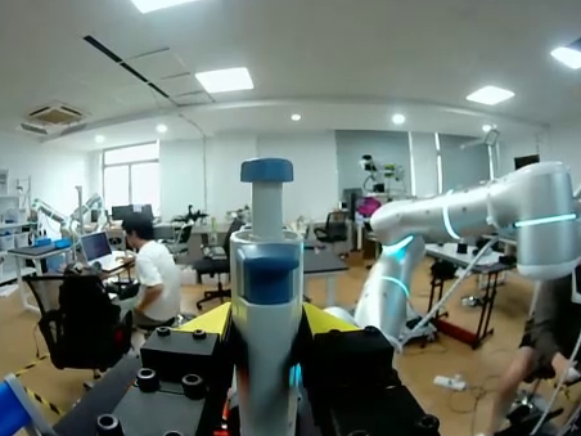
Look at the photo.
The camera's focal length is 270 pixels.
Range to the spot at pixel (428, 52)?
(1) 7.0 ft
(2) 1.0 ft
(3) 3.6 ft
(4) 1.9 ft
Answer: 1
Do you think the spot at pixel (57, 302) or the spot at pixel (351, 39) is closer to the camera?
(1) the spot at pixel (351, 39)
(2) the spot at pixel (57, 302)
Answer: 2
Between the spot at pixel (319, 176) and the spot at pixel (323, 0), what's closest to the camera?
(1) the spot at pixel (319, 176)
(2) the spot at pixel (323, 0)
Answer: 2
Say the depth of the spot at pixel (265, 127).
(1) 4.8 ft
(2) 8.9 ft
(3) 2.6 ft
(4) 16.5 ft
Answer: 4
